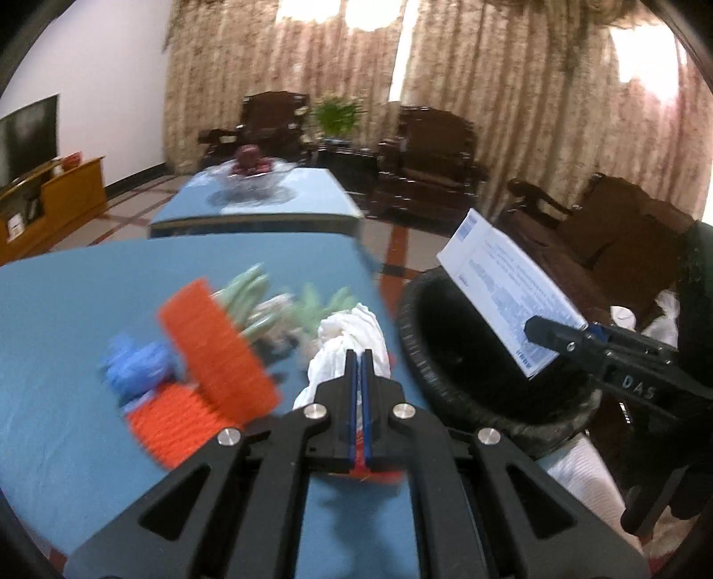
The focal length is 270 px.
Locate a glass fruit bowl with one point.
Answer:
(250,174)

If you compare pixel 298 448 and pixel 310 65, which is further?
pixel 310 65

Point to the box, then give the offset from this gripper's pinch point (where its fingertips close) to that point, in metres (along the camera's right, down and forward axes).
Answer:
(513,290), offset (0.114, -0.036, 0.047)

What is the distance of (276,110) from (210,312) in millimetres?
2781

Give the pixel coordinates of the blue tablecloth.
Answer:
(67, 312)

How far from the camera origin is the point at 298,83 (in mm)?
2138

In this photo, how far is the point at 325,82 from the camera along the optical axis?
2108 millimetres

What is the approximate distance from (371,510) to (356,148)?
228.7cm

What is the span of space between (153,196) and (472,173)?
2951mm

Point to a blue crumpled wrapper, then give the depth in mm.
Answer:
[134, 365], 186 mm

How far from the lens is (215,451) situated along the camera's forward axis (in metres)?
0.057

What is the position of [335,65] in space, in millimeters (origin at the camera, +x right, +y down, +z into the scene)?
(-224, -2224, 1992)

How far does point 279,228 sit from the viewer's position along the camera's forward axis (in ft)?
2.121

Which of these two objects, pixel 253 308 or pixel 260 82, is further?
pixel 260 82

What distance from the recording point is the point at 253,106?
7.199 ft

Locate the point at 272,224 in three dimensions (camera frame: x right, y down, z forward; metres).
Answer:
(-0.211, -0.167, 0.637)

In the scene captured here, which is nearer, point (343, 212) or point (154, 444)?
point (154, 444)

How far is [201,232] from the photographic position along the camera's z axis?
0.592 m

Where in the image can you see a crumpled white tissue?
(352,343)

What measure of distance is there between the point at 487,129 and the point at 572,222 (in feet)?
4.306

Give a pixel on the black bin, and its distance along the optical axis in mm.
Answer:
(450, 356), 528 mm

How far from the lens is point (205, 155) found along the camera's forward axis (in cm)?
198.6

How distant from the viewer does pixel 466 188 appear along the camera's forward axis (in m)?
1.838
